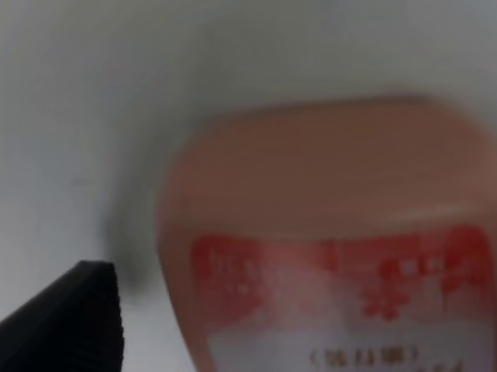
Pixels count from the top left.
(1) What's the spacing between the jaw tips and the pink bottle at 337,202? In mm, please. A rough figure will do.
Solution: 32 millimetres
